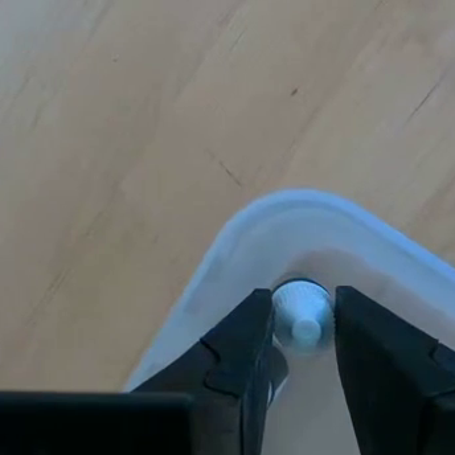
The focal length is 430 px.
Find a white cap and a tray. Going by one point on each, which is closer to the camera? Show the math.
White cap: at (302, 318), depth ≈ 9.9 cm
Tray: at (290, 210), depth ≈ 14.8 cm
Compare the depths: 9.9 < 14.8
Answer: white cap
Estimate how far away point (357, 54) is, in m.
0.146
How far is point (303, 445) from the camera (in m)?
0.144
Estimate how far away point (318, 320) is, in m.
0.099
